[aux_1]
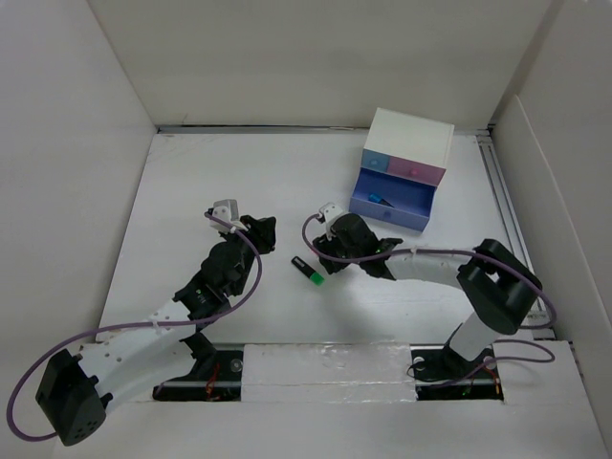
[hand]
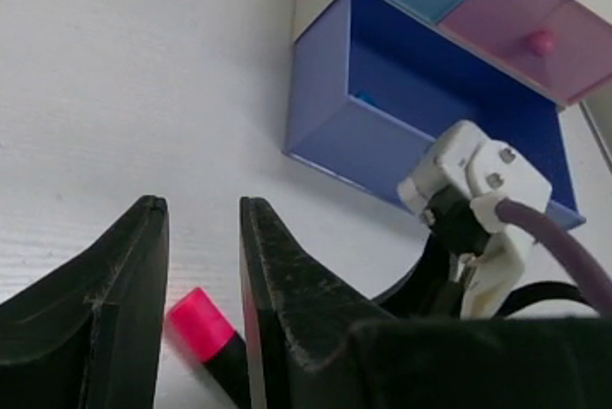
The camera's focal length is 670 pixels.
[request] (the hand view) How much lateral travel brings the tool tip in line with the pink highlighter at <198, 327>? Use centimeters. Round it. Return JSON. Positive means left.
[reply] {"left_cm": 1}
